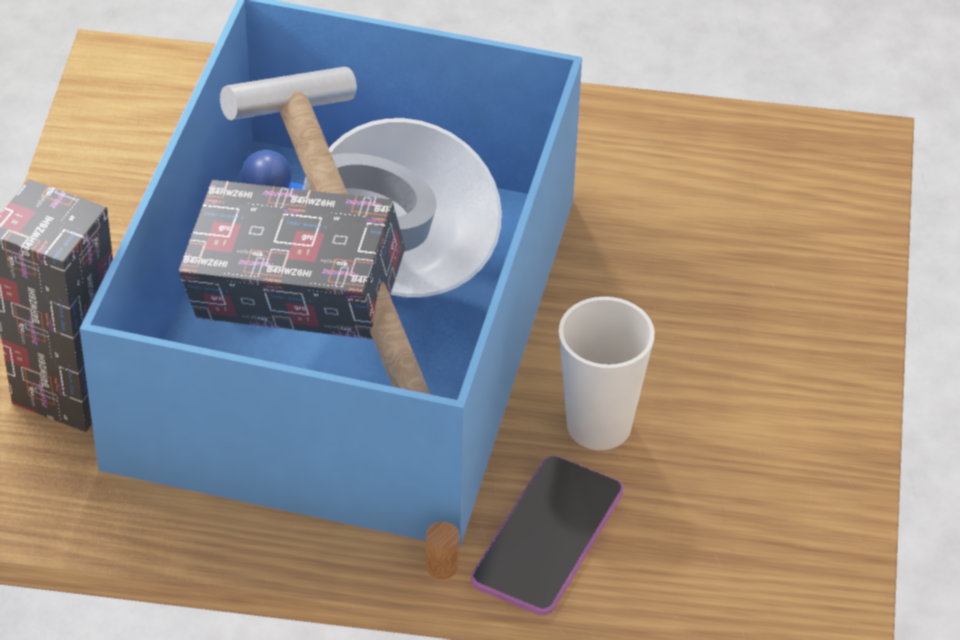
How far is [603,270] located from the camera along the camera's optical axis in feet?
7.71

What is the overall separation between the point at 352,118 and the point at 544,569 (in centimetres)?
48.8

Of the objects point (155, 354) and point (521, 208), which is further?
point (521, 208)

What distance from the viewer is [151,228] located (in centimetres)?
217.9

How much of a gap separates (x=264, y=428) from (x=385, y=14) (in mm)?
1971

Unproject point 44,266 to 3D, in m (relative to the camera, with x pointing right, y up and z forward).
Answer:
(-0.333, 0.041, 2.080)

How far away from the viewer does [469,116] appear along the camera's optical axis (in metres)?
2.35

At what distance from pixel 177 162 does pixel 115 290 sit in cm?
15.1

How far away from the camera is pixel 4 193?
12.236 ft

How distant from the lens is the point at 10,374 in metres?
2.20

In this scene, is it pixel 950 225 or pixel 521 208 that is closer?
pixel 521 208

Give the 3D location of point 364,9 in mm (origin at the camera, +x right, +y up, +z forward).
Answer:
(-170, 456, 4000)

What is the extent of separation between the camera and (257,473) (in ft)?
7.02

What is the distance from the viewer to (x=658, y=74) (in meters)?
3.92

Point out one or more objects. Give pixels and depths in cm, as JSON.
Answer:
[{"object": "phone", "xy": [547, 535], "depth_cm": 214.3}, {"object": "hammer", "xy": [325, 179], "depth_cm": 213.0}]

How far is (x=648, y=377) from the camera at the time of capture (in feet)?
7.44

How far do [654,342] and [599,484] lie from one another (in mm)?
169

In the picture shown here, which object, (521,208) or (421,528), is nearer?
(421,528)
